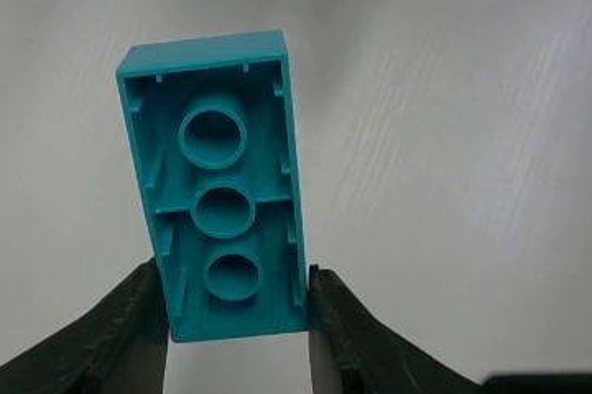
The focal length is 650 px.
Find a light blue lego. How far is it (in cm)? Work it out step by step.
Location: (208, 112)
Edge pixels: (142, 195), (296, 179)
Size in the image = √((296 − 142)² + (195 − 179)²) = 155 px
Actual size ≈ 3.1 cm
Depth = focal length × actual size / size in the image = 650 × 3.1 / 155 = 13.0 cm
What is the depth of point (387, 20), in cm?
35.0
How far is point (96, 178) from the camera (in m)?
0.341
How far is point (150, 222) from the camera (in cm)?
12.8
